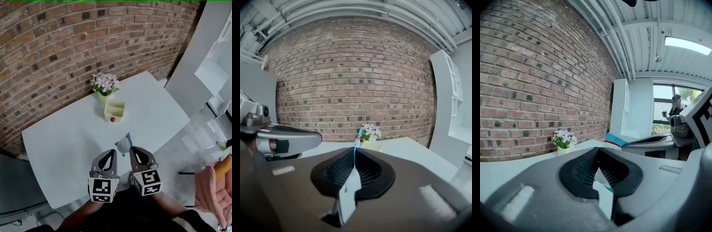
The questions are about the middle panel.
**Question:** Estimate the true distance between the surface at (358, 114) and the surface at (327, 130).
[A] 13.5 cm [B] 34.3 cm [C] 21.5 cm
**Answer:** B

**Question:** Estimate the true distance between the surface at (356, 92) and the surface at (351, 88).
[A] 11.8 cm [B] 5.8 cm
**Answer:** B

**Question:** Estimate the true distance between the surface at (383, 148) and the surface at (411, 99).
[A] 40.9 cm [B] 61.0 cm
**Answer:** B

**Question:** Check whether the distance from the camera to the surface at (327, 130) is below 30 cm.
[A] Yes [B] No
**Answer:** B

